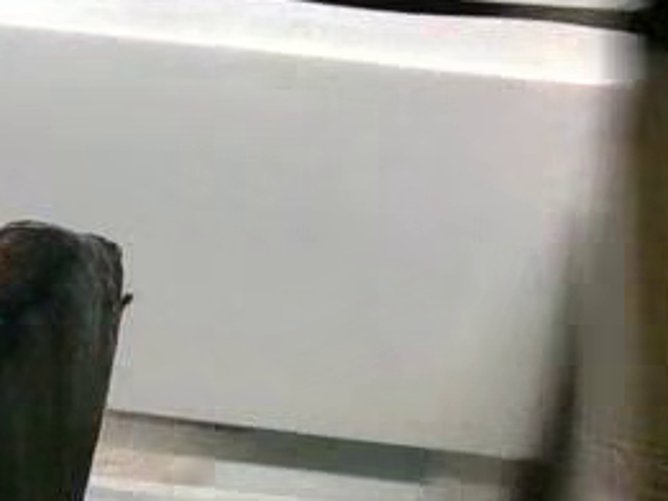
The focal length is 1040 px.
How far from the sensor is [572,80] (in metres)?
0.258

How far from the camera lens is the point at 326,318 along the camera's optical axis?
0.326 metres

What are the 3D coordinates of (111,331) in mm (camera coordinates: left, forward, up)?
(22, 102, -8)

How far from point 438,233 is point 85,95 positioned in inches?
4.12

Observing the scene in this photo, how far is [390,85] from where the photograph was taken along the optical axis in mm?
266

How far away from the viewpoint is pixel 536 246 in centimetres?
29.4

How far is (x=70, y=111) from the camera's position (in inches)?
11.23

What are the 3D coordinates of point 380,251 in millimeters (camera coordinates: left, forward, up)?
(-13, 304, 0)

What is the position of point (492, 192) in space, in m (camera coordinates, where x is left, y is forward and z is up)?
(-0.044, 0.284, 0.016)

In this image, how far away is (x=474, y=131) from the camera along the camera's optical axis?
272 mm

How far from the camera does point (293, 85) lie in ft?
0.887

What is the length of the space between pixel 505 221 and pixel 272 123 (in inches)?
2.77

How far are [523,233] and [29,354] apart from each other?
0.754ft

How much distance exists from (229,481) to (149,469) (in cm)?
3.4

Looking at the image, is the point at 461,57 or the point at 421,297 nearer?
the point at 461,57

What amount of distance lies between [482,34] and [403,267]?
2.98 inches

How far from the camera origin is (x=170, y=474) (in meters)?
0.445

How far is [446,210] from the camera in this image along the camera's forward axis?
29.1cm

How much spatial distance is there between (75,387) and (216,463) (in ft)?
1.192
